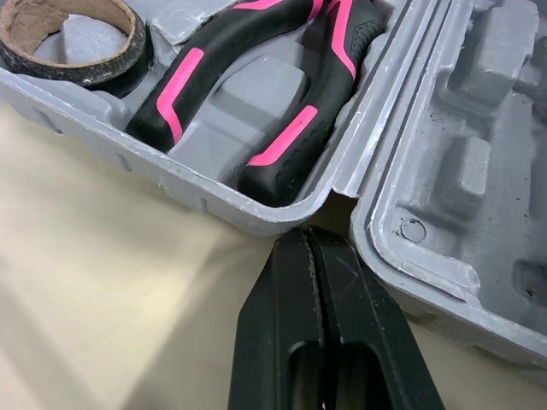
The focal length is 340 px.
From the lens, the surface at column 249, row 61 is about 12 centimetres away.
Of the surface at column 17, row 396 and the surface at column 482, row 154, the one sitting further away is the surface at column 482, row 154.
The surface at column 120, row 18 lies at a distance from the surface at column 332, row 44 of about 7 centimetres.
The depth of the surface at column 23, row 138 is 11 centimetres.
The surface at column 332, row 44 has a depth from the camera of 11 centimetres.
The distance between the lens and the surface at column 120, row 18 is 11 centimetres.
